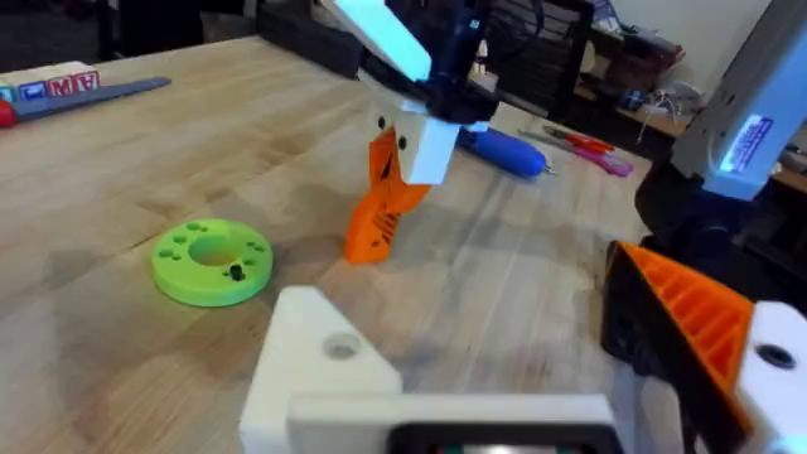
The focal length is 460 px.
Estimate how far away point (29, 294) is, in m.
0.311
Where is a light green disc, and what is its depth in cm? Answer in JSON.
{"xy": [212, 261], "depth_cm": 37.6}
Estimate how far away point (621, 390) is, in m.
0.382
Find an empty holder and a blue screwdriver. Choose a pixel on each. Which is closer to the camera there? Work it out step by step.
Empty holder: at (322, 366), depth ≈ 11.0 cm
Blue screwdriver: at (505, 149), depth ≈ 64.7 cm
Comparison: 11.0 < 64.7
Closer: empty holder
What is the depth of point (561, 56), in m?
1.585
